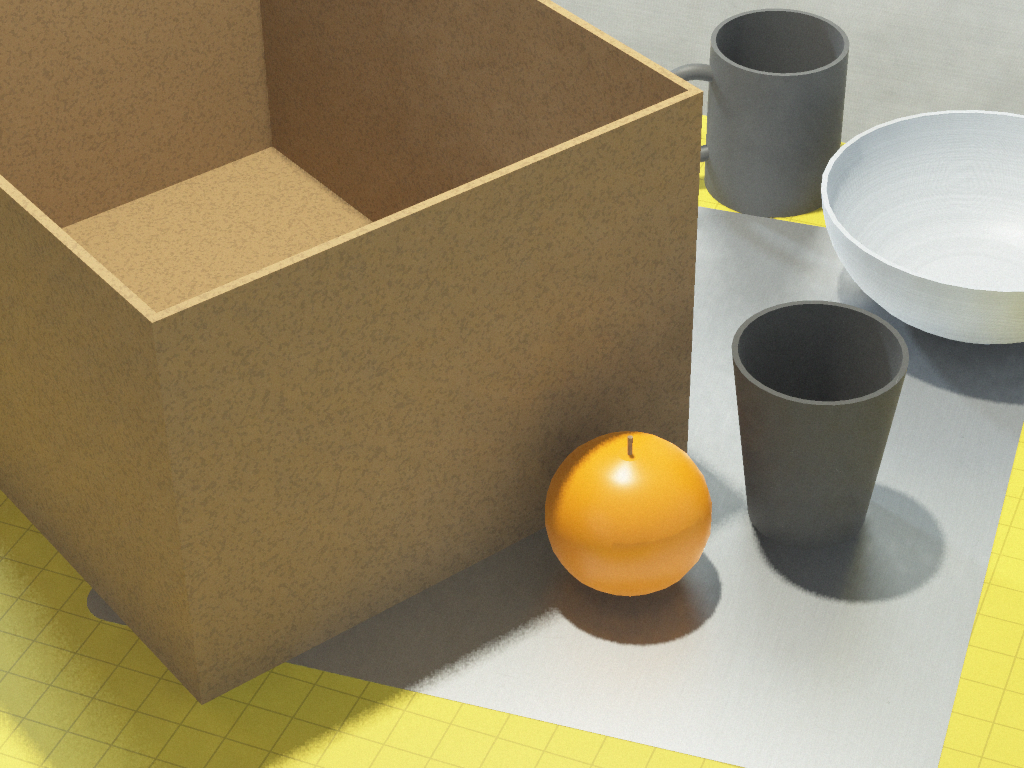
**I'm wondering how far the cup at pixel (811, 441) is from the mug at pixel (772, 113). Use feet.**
1.0

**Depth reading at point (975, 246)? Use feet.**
4.5

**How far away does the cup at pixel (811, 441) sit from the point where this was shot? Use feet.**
3.6

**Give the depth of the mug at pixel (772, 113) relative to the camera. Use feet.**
4.5

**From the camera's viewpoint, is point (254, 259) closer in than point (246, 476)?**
No

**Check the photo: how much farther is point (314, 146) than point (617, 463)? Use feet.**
1.1

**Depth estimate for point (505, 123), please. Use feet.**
4.0

